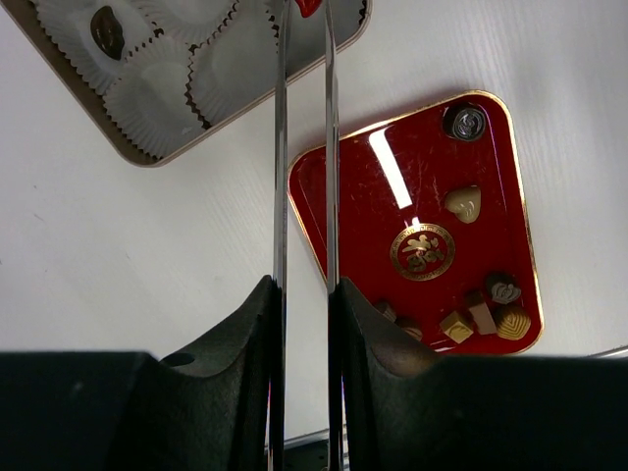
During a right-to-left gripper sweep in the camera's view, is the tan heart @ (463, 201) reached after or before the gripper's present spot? Before.
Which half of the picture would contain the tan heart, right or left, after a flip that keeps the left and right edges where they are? Right.
